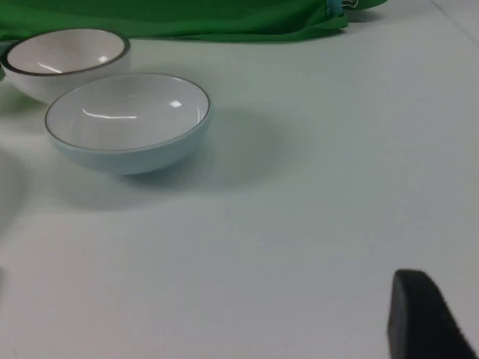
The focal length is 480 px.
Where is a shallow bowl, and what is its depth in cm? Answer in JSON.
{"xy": [128, 123], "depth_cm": 44.3}
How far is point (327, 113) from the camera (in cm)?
46.9
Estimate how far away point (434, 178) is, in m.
0.387
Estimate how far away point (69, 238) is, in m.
0.326
